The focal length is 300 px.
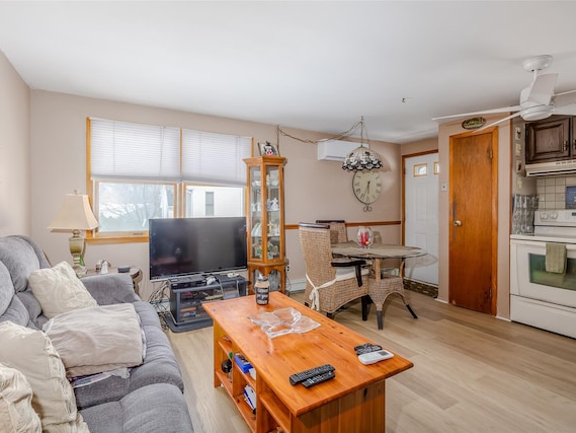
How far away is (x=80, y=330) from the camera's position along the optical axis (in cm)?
143

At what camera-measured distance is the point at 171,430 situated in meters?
1.06

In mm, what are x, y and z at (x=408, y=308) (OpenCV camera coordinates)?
(1357, 1041, 3468)

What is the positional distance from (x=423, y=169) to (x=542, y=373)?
136 inches

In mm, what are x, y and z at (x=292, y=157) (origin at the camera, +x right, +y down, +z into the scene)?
(53, -854, 4406)

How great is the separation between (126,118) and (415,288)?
4.60 metres

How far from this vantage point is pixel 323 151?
4.53m

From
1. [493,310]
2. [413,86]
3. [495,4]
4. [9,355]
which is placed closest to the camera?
[9,355]

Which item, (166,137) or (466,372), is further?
(166,137)

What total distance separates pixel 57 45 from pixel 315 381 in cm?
274

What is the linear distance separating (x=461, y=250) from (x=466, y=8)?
288 centimetres

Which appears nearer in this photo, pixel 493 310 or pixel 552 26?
pixel 552 26

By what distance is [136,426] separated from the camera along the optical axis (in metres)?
1.09

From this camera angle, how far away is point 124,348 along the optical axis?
4.74ft

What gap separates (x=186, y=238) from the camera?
3.31m

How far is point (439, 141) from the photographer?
4.10 m

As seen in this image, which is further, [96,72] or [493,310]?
[493,310]

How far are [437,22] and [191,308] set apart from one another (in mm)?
3218

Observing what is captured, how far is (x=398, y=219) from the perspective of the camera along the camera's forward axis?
555 cm

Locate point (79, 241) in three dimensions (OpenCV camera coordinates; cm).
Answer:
(-186, 22, 264)

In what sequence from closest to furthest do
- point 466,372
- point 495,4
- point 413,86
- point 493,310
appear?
1. point 495,4
2. point 466,372
3. point 413,86
4. point 493,310

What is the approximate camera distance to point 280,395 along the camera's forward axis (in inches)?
46.9

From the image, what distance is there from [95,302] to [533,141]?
452 centimetres
